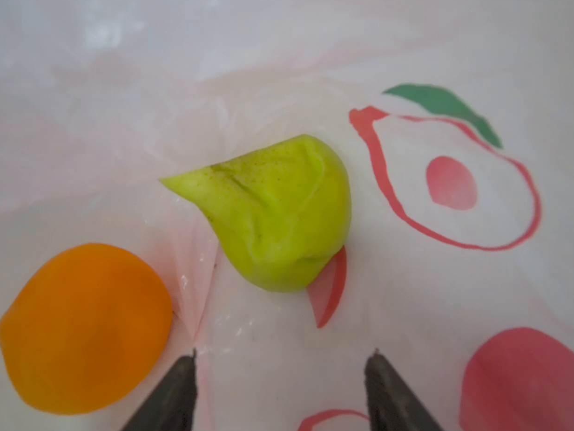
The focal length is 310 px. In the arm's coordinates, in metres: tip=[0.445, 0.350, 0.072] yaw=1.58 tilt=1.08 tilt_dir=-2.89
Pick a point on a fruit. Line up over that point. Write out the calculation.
Fruit: at (272, 199)
Spot straight below the gripper: (334, 389)
Offset right in the image ≈ -0.010 m
Offset up in the image ≈ 0.069 m
Image right, in the arm's axes = (cos(yaw), sin(yaw)) = (cos(1.58), sin(1.58)) = (-0.009, 1.000)
Image up, in the arm's axes = (-sin(yaw), cos(yaw)) = (-1.000, -0.009)
Move = offset right × image right + offset up × image up = -0.010 × (-0.009, 1.000) + 0.069 × (-1.000, -0.009) = (-0.069, -0.011) m
Target = tip + move = (0.445, 0.350) + (-0.069, -0.011) = (0.376, 0.339) m
Length of the move = √((-0.069)² + (-0.011)²) = 0.070 m
Lined up already (within 0.02 m)? 0.070 ≥ 0.02, so no
